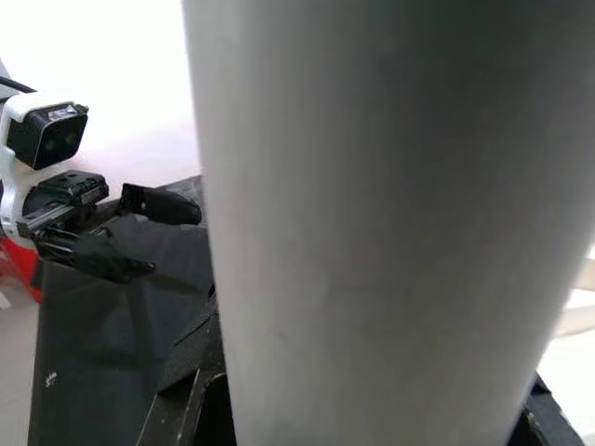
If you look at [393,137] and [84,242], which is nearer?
[393,137]

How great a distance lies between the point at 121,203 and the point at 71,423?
174mm

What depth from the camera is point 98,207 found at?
30.0 centimetres

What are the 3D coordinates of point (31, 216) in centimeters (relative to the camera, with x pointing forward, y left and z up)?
(25.5, 18.0, 0.3)

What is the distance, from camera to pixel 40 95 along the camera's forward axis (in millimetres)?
263

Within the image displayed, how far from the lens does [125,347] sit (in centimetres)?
32.4

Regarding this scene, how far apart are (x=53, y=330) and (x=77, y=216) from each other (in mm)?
140

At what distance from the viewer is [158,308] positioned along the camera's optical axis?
0.352m

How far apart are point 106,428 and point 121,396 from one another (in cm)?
2.4

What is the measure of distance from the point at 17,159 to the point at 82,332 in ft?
0.539

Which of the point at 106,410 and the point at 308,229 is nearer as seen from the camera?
the point at 308,229

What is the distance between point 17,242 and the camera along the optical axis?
0.262 meters

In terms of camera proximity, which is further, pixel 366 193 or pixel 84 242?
pixel 84 242

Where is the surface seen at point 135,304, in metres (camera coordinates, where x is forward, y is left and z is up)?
(0.357, 0.153, -0.079)

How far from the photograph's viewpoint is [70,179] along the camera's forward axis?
0.280 m

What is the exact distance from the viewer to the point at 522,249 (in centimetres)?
5.0

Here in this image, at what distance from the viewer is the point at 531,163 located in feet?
0.153

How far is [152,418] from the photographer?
6.2 centimetres

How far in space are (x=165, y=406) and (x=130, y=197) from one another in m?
0.299

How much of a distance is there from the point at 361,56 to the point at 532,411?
6.5 cm

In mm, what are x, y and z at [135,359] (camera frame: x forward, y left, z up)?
(315, 135, -116)
